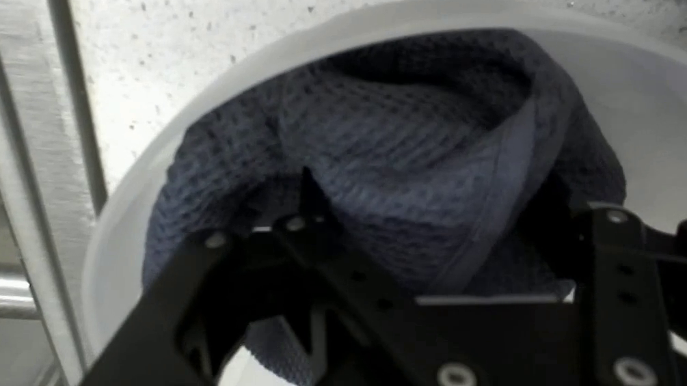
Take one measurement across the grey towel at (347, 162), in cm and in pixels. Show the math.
Real span ≈ 13.0 cm
Endpoints: (173, 162), (618, 162)
Span in the image = 618 - 173 = 445 px
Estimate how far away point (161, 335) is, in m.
0.087
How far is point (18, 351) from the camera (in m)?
0.369
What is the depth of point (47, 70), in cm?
19.4
